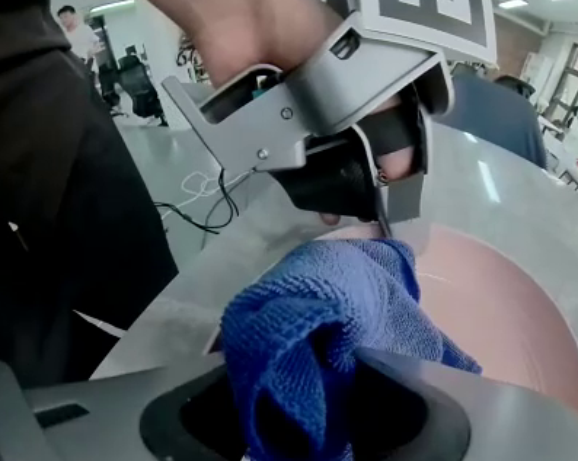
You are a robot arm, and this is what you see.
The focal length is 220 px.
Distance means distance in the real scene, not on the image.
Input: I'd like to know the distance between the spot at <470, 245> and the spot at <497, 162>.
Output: Roughly 29 centimeters
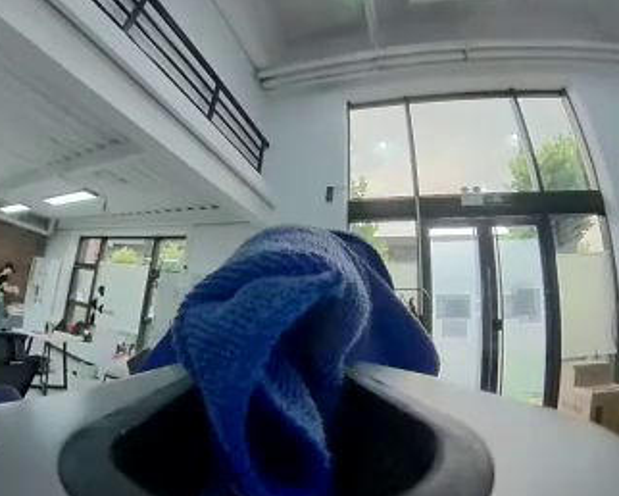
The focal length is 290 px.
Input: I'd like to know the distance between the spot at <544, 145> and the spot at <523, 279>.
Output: Roughly 194 centimeters
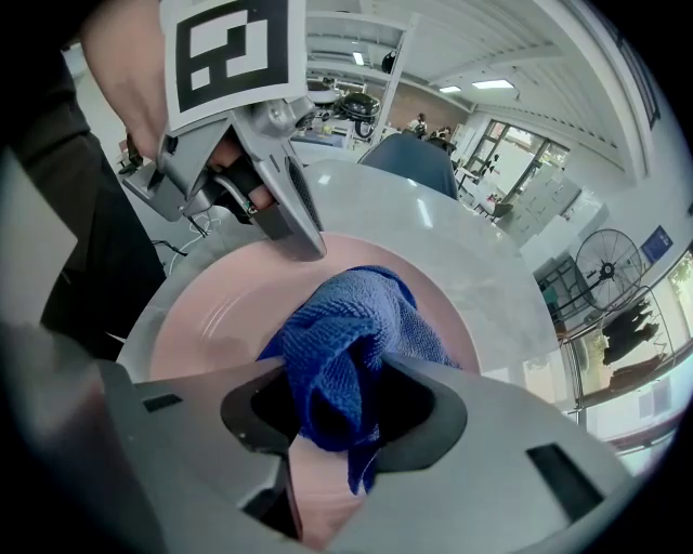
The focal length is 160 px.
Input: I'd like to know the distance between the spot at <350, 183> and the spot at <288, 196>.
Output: Roughly 25 centimeters
